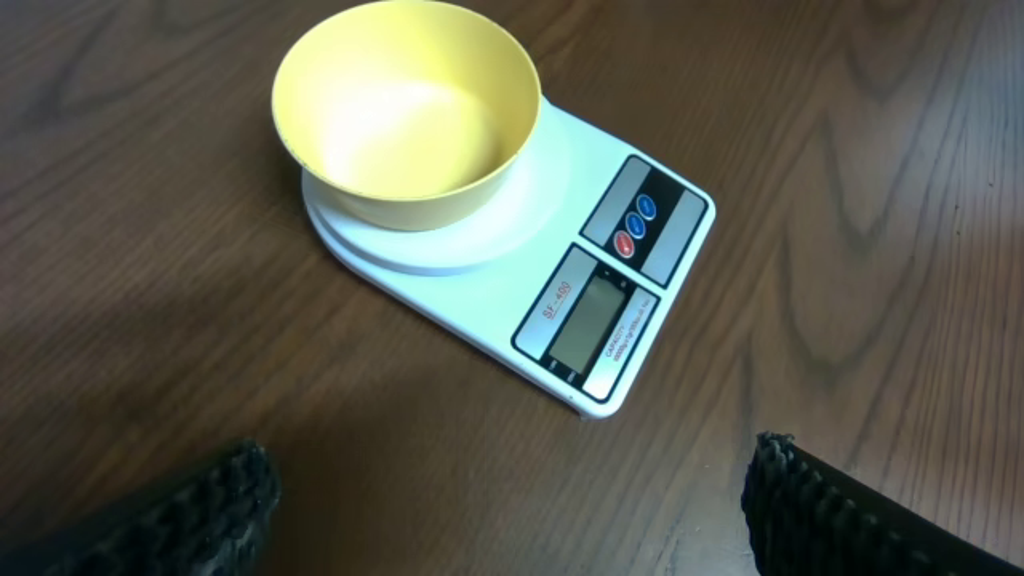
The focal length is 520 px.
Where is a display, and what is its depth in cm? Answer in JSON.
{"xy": [584, 328], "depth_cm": 26.0}
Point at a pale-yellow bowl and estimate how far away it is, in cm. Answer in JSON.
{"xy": [407, 82], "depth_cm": 28.1}
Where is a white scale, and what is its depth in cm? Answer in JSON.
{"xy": [549, 277], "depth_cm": 26.6}
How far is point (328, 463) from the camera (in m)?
0.24
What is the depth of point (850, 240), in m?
0.32
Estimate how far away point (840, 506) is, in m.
0.07
